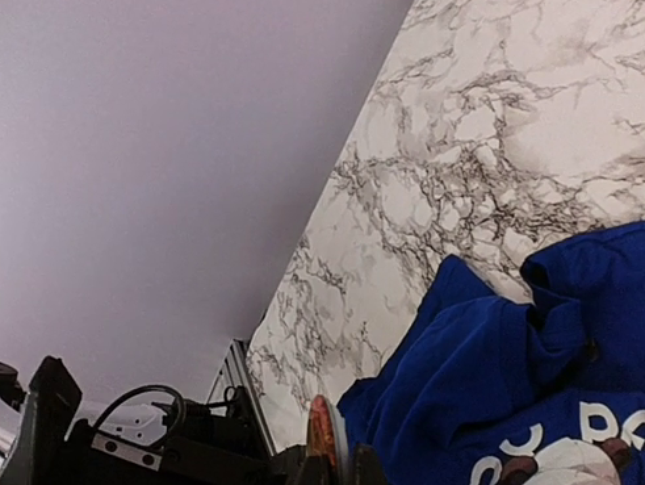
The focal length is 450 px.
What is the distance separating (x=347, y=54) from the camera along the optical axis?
69.4 centimetres

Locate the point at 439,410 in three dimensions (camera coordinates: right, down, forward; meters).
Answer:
(0.062, 0.089, 0.223)

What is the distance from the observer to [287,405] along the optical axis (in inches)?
22.21

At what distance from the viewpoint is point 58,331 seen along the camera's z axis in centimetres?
68.3

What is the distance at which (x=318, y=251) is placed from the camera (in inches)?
24.66

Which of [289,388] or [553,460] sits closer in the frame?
[553,460]

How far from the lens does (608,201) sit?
266 mm

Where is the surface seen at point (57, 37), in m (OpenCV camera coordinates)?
(-0.385, -0.297, 0.535)

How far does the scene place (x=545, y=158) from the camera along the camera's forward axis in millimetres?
327

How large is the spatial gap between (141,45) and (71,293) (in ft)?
1.348

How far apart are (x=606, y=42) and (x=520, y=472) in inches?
12.82

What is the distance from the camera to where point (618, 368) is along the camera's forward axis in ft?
0.720

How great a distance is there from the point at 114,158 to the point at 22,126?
0.157m

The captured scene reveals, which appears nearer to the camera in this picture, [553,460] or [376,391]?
[553,460]

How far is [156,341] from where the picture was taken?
75.0 centimetres

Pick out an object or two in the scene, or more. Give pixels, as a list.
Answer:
- brooch (321, 430)

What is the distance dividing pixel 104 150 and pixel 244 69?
246 millimetres

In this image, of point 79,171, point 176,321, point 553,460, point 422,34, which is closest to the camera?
point 553,460
